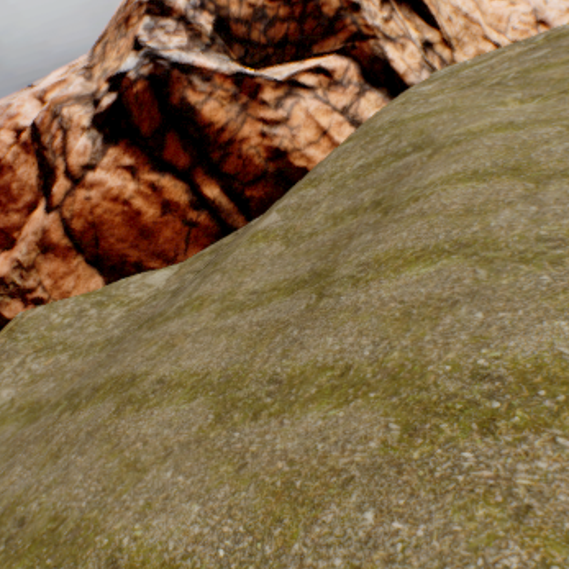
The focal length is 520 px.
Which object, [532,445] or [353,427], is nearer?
[532,445]

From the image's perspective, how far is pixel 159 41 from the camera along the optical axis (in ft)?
77.1

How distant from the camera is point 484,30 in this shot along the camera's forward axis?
2767cm

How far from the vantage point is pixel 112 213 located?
75.9 feet

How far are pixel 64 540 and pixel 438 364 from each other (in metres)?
4.93

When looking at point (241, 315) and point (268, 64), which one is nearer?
point (241, 315)

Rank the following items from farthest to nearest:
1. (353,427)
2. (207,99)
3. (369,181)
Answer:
(207,99) > (369,181) > (353,427)

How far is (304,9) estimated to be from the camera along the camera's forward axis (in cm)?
2366

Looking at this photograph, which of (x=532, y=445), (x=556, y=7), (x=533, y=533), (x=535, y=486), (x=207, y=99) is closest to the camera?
(x=533, y=533)

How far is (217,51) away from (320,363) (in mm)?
21148

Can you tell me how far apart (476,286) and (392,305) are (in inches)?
45.4

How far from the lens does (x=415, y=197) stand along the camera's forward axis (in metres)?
11.4

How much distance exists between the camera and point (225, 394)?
7893mm

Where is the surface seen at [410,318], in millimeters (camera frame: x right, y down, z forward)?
(1641, 449, 7186)

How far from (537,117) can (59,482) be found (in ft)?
42.7

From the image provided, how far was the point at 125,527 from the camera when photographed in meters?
5.88

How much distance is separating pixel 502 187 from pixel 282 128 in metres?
13.9

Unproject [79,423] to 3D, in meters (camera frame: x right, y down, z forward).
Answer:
(-4.05, 2.72, 10.01)

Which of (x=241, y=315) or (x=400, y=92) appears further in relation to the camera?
(x=400, y=92)

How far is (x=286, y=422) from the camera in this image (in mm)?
6398

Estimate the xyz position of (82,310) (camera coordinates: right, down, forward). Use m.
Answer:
(-8.77, 1.11, 21.94)

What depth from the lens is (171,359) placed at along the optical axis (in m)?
10.5

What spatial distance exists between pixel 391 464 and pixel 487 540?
1206mm
